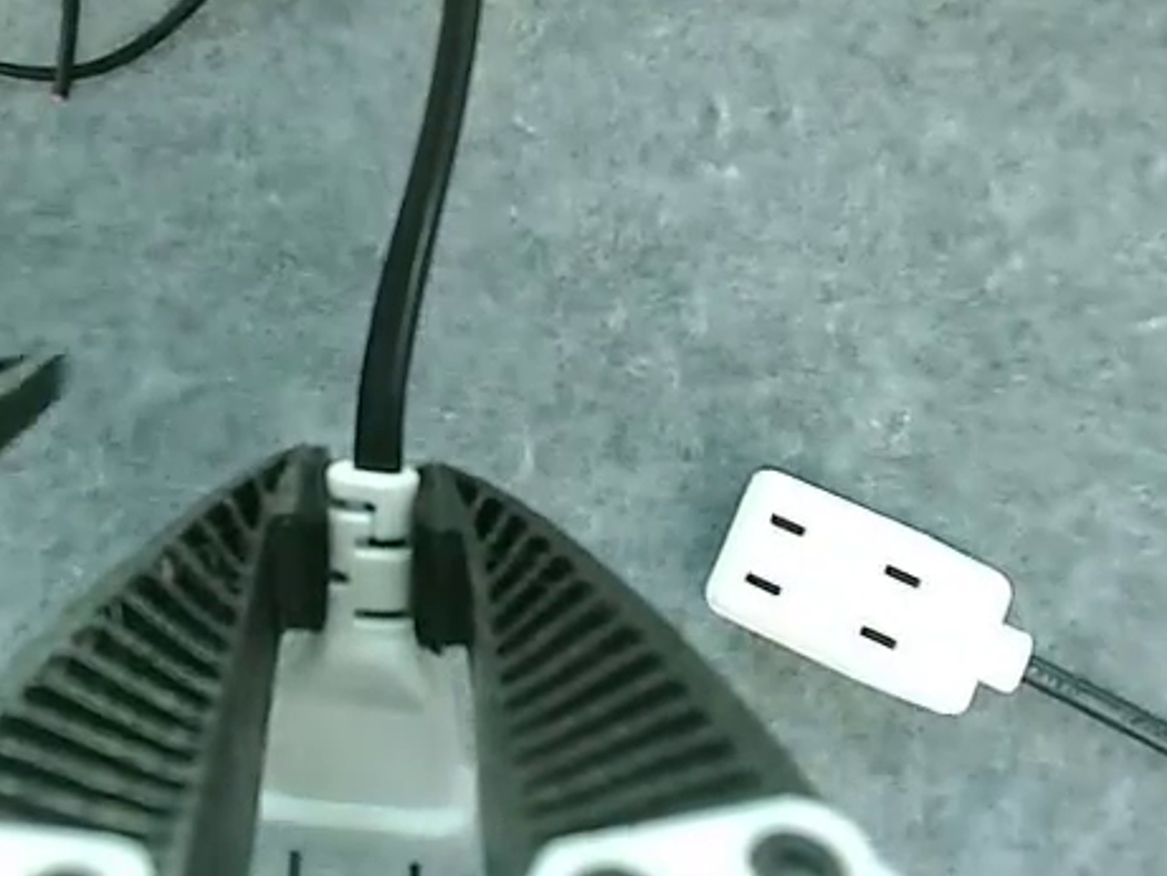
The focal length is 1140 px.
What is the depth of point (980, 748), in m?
0.210
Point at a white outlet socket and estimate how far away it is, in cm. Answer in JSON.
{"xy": [869, 591], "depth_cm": 20.9}
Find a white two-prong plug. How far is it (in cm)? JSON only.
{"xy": [355, 682], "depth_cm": 12.3}
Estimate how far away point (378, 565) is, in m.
0.119
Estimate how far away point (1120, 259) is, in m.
0.224
